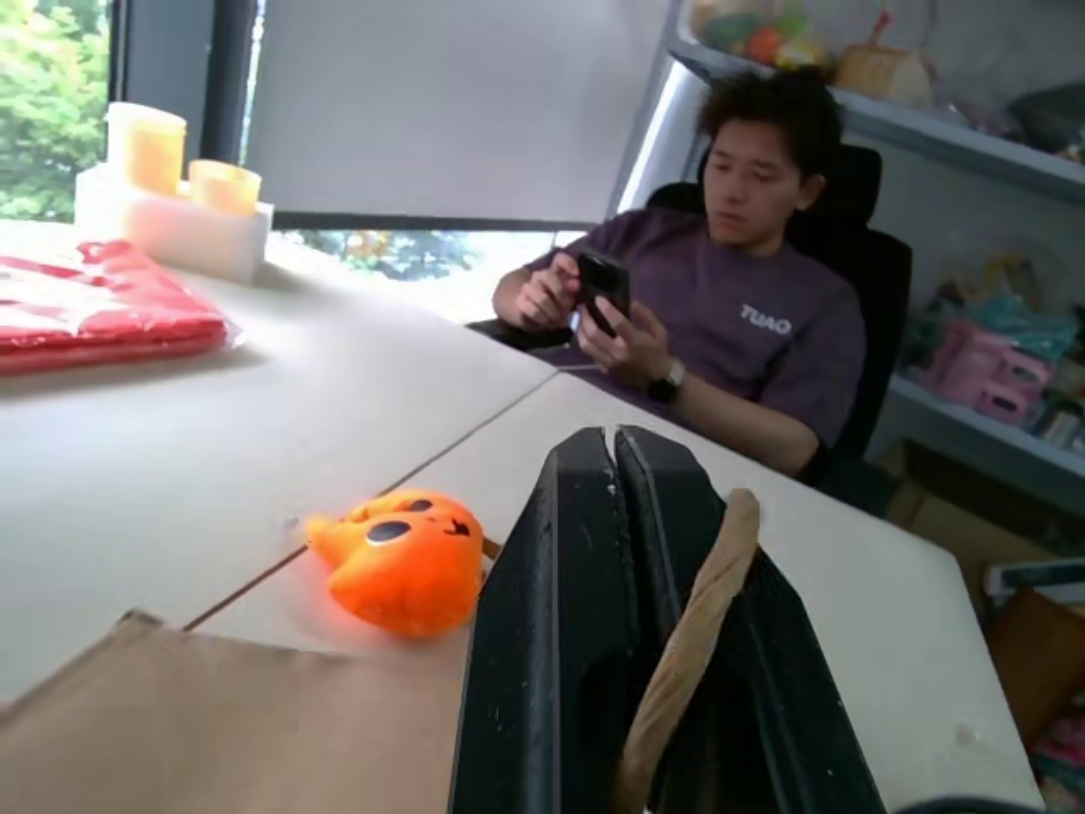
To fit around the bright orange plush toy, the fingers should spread 0.073 meters.
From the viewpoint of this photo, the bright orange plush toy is 0.290 meters away.
